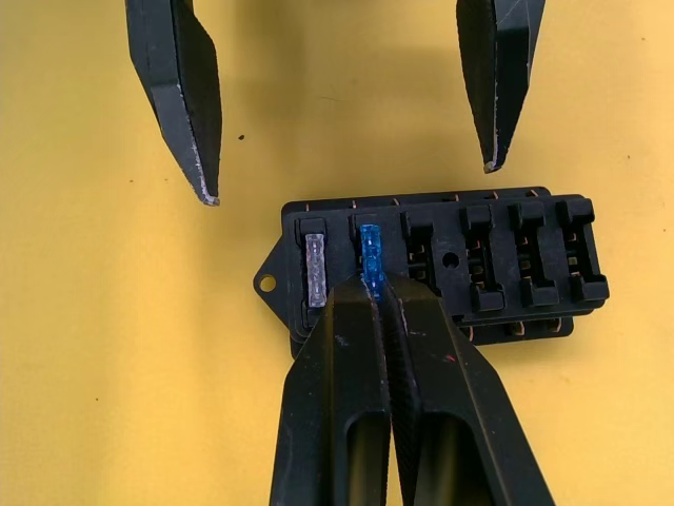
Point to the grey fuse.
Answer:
[316,269]

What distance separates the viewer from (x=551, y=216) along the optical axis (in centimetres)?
12.2

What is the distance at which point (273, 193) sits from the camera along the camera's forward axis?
142mm

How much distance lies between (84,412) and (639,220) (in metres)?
0.199

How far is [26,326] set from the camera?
129mm

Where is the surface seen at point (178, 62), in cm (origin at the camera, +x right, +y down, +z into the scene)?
(-3.8, -4.5, 9.6)

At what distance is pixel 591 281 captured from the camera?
0.116 metres

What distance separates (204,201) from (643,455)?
16.0 centimetres

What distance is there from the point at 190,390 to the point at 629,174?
0.172 m

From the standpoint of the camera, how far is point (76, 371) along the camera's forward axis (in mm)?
128

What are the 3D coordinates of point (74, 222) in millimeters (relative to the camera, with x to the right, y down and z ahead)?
(-87, -11, 135)

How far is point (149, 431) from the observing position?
127mm

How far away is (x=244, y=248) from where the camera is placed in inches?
5.42

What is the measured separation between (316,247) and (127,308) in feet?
0.223

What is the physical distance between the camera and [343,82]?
15.1cm

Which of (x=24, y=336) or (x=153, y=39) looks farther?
(x=24, y=336)

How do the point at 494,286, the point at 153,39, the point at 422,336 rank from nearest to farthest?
the point at 422,336, the point at 153,39, the point at 494,286

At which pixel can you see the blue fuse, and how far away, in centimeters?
(369, 245), 10.5 centimeters

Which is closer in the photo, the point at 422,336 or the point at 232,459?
the point at 422,336
